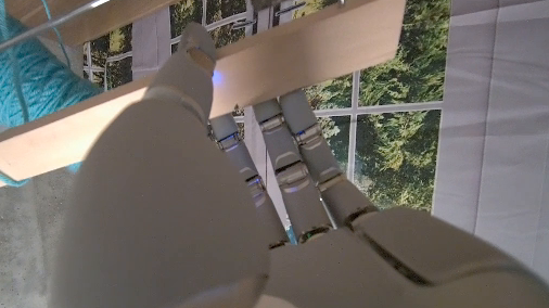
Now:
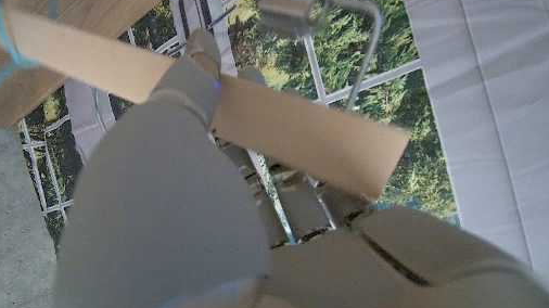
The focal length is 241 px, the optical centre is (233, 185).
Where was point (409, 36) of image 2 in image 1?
[441, 79]
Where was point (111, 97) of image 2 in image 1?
[172, 46]
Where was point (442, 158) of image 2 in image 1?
[431, 186]
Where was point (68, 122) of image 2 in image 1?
[130, 58]
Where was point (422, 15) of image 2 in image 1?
[457, 65]
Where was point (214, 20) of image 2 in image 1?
[282, 9]
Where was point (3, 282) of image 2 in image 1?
[52, 178]
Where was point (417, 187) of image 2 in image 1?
[405, 202]
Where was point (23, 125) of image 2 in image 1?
[87, 48]
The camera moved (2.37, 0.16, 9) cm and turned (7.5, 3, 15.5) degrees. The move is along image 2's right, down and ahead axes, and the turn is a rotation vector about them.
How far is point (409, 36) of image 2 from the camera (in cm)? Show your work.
Same point in image 1: (441, 79)
Lens distortion: small, but non-square pixels can throw off triangulation
Depth ≈ 30.1 cm
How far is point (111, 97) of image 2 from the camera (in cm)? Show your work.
Same point in image 1: (172, 46)
Lens distortion: small, but non-square pixels can throw off triangulation
Depth ≈ 56.6 cm
